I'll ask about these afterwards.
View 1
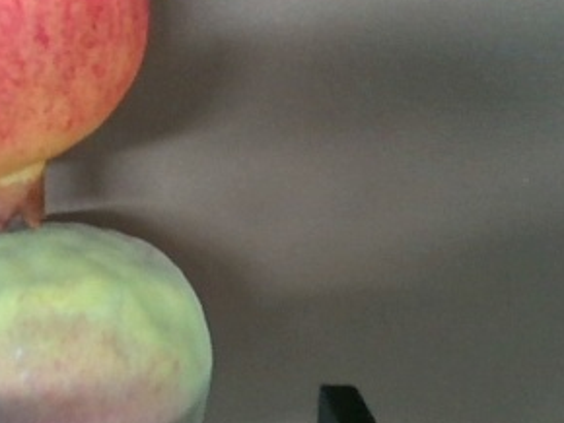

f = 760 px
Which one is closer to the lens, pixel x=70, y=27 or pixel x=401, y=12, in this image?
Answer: Pixel x=70, y=27.
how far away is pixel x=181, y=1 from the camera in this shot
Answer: About 17.5 cm.
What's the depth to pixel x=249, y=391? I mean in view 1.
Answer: About 20.5 cm.
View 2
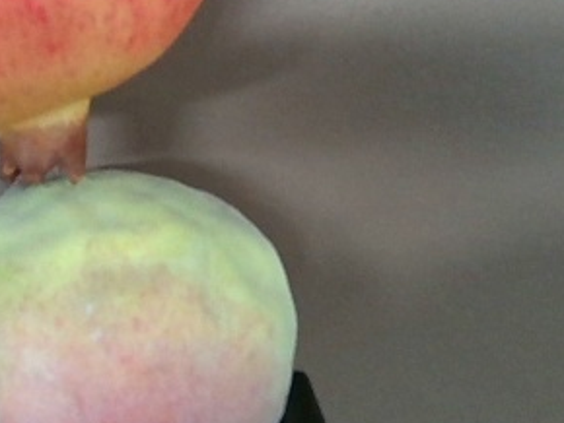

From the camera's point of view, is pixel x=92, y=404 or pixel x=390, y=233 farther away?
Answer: Pixel x=390, y=233.
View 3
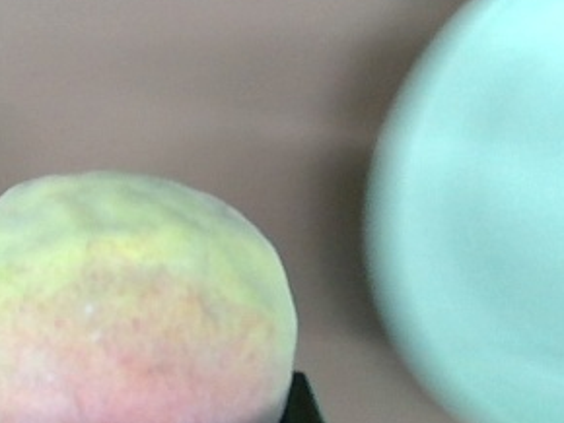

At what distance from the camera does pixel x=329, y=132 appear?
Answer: About 30.3 cm.
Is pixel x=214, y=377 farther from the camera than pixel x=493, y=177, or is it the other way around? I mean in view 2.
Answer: Pixel x=493, y=177.
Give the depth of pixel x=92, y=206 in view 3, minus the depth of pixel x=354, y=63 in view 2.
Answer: -4.4 cm.
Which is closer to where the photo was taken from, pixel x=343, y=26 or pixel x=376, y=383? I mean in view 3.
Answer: Pixel x=343, y=26.
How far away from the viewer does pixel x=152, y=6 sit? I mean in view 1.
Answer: About 17.4 cm.
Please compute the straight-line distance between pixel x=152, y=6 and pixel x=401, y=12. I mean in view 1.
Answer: About 5.8 cm.
